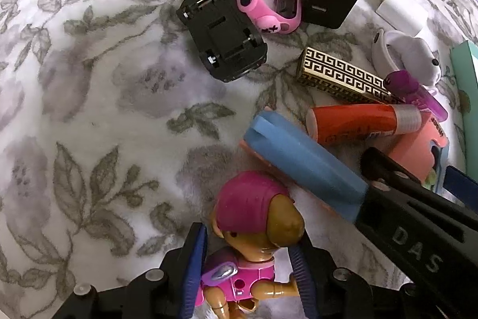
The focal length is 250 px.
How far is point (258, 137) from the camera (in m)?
0.101
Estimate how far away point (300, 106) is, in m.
0.142
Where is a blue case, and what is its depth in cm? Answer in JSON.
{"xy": [271, 135], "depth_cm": 9.9}
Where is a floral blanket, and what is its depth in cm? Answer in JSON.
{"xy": [81, 130], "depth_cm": 12.6}
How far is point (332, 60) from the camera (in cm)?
13.3
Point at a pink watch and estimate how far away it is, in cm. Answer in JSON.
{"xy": [282, 20], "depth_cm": 12.5}
